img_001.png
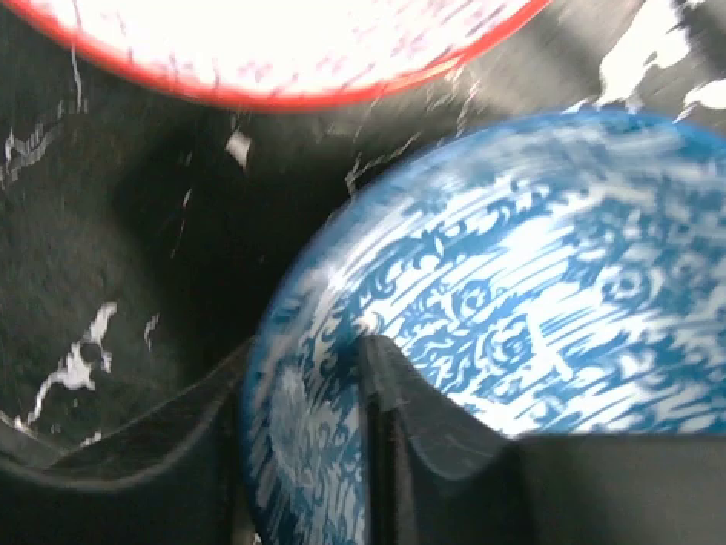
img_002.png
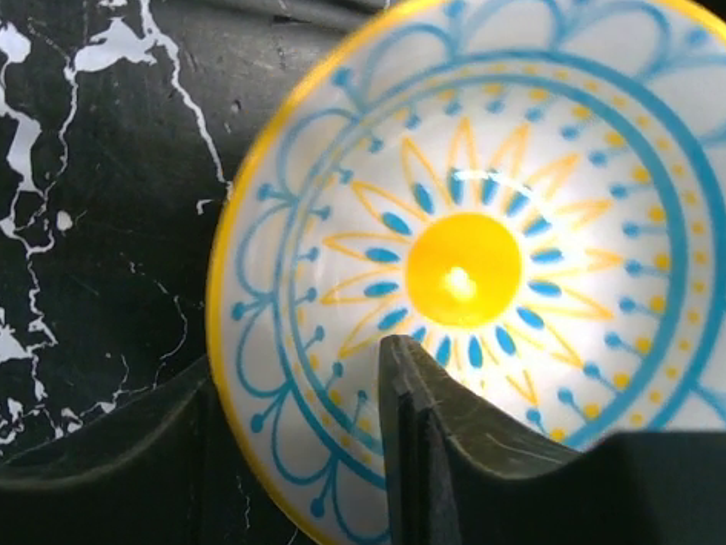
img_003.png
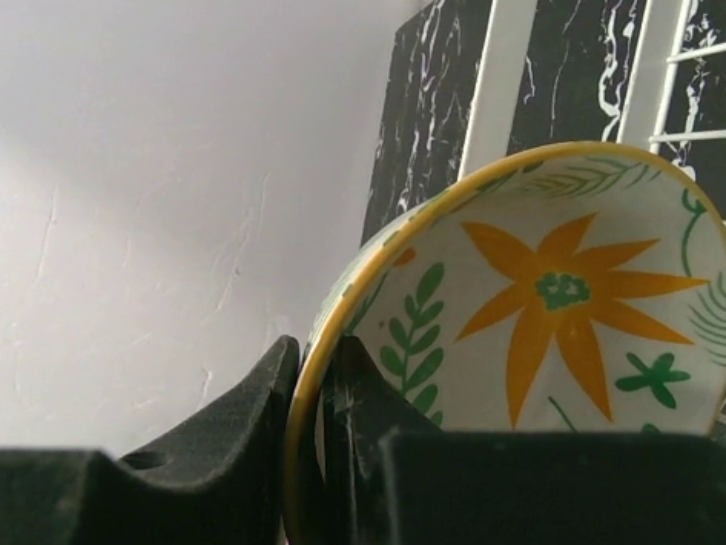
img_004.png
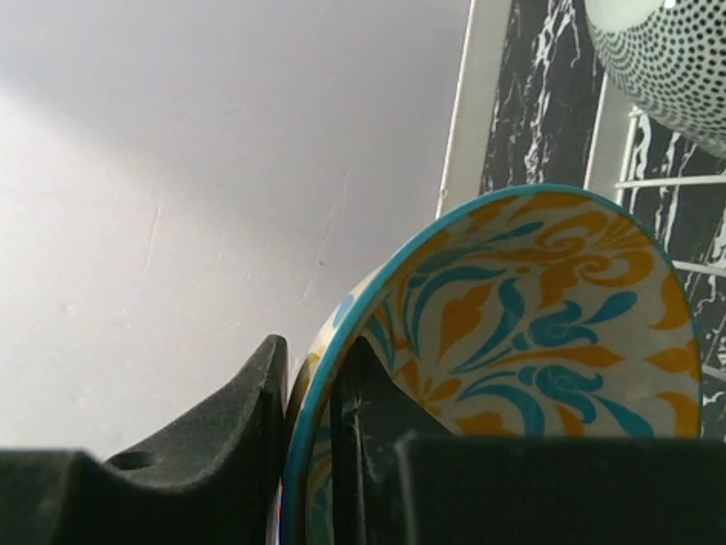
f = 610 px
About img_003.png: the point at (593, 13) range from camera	0.321 m
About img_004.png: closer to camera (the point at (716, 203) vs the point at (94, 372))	the point at (716, 203)
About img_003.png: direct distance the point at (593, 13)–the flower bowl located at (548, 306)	0.212 m
